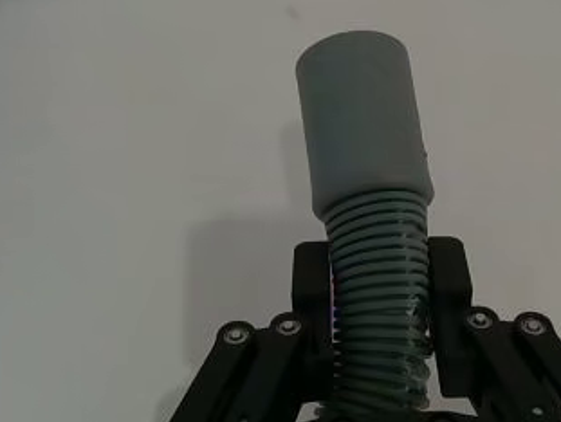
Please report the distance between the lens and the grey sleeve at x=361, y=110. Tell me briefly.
Seen from the camera, the grey sleeve at x=361, y=110 lies at a depth of 6.7 in.
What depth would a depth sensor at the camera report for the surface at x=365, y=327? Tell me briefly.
The surface at x=365, y=327 lies at roughly 6.2 in from the camera.
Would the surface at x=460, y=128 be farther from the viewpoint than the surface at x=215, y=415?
yes
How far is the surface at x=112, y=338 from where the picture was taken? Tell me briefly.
In camera coordinates, the surface at x=112, y=338 has a depth of 8.0 in.
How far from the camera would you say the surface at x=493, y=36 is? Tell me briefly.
In this image, the depth of the surface at x=493, y=36 is roughly 9.8 in.
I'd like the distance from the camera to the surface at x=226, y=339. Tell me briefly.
The surface at x=226, y=339 is at a depth of 6.0 in.
